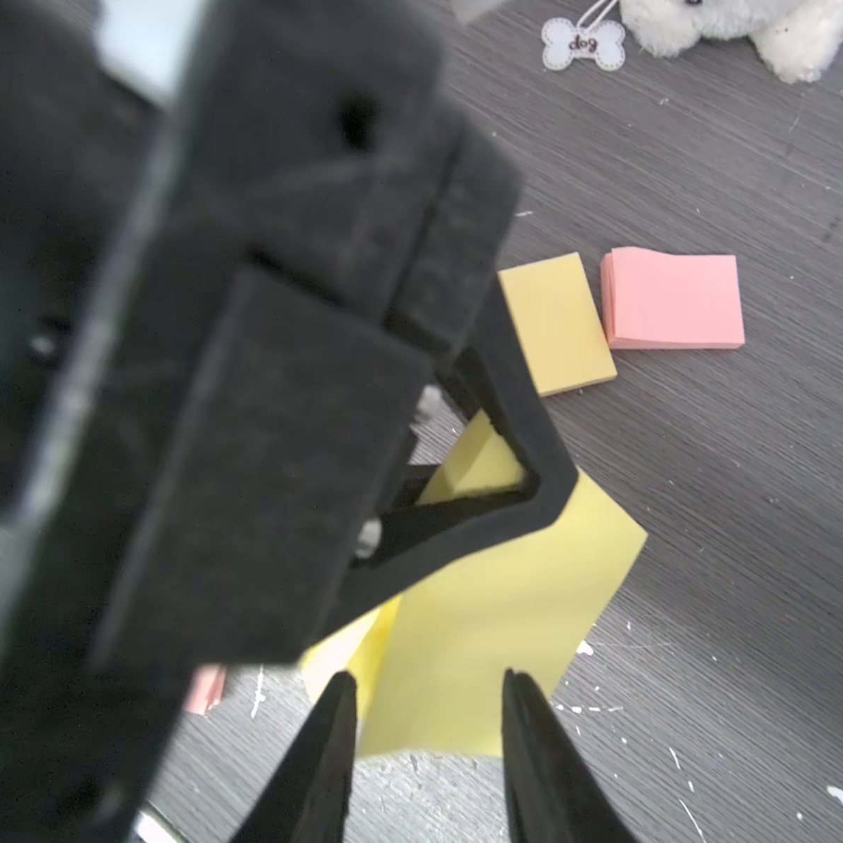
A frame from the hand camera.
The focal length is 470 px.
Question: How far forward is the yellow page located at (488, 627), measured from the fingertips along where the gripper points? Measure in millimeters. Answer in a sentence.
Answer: Counting only the direction the gripper points, the yellow page located at (488, 627) is ahead of the jaw tips by 28 mm.

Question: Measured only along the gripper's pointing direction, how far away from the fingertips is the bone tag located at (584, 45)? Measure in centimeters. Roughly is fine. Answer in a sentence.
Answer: Ignoring sideways offset, the bone tag located at (584, 45) is ahead of the fingertips along the gripper's axis by 32 cm.

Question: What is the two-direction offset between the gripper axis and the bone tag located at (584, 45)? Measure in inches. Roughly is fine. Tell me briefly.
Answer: Move the gripper 4 in right and 6 in up.

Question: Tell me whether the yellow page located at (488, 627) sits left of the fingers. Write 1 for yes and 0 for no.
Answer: 0

